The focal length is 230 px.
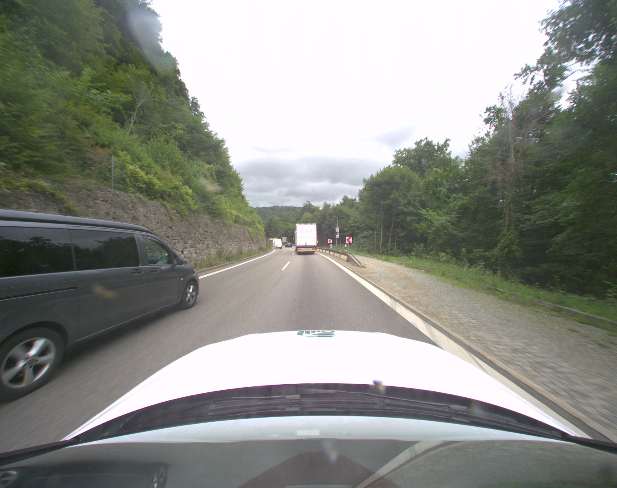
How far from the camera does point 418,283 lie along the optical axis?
31.1 ft

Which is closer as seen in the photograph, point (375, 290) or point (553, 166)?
point (375, 290)

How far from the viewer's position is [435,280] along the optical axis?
11.2 metres

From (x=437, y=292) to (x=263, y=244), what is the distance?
41.1 m

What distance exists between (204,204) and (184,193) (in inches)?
108

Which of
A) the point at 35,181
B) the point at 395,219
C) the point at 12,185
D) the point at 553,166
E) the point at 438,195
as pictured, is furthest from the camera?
the point at 395,219

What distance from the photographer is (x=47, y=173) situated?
24.6ft

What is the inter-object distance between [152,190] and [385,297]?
42.4ft

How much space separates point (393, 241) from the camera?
128ft

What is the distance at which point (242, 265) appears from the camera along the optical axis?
17.1m

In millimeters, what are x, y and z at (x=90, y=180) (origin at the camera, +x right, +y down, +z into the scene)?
(-8323, -2273, 8643)

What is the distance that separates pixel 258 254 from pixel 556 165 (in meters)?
28.5

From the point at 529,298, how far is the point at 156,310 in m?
9.94

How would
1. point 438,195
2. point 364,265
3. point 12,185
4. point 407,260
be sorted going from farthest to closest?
point 438,195, point 407,260, point 364,265, point 12,185

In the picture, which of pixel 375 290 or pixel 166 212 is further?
pixel 166 212

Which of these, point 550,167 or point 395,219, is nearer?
point 550,167

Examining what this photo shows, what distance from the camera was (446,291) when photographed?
821cm

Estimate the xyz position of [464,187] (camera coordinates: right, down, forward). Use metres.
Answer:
(20.29, -7.31, 30.92)

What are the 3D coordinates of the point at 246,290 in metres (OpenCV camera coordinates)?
(-2.20, 1.56, 7.66)

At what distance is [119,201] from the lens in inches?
382

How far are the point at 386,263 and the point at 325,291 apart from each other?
48.3 feet

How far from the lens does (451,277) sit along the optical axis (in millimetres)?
12342

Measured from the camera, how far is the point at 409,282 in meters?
9.72
